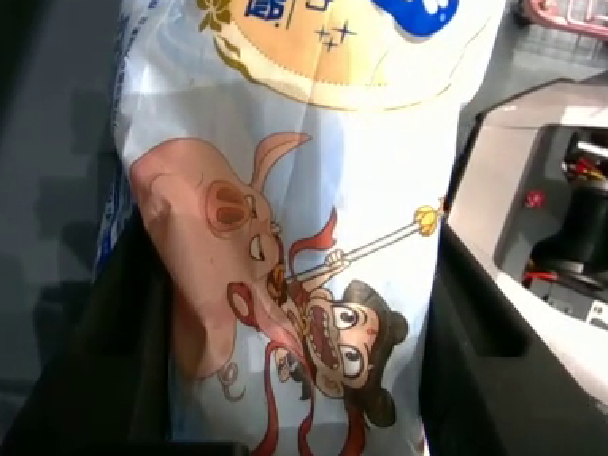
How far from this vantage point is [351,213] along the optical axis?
0.084 meters

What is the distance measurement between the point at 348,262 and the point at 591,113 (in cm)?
91.0

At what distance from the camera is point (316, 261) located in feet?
0.275

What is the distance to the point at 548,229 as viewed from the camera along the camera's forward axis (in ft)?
2.853

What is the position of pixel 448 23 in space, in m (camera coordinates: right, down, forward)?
(0.023, -0.033, 0.088)

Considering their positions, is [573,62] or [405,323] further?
[573,62]

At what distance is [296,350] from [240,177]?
0.099 feet

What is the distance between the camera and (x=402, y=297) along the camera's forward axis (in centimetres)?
8.8

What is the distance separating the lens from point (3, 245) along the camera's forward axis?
19.3 centimetres

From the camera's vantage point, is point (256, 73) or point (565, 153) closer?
point (256, 73)

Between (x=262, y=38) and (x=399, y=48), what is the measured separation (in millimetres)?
22

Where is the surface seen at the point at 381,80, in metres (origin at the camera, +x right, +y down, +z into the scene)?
(0.012, -0.023, 0.085)

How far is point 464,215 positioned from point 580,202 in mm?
184

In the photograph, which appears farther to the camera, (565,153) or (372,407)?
(565,153)

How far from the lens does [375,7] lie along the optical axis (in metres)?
0.084

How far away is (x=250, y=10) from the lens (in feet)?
0.279

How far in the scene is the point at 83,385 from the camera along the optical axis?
7.2cm

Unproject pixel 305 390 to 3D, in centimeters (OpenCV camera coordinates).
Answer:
(0.0, 2.7, 8.6)

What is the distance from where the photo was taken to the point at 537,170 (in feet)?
2.866

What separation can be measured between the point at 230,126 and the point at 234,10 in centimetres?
1.9

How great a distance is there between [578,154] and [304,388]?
0.929m
